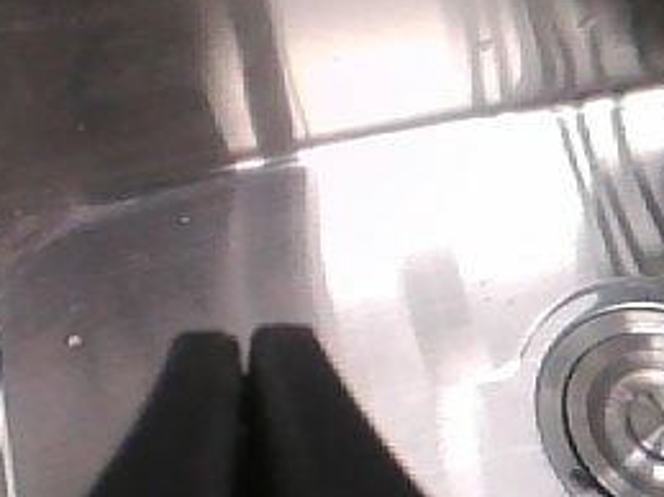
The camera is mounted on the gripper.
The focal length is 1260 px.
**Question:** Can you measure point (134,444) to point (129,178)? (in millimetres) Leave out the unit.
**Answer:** 484

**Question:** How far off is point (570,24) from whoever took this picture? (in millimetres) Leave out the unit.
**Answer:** 580

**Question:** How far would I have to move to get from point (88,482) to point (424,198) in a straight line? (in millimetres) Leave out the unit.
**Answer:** 200

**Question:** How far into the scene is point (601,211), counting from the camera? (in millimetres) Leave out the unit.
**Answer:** 606

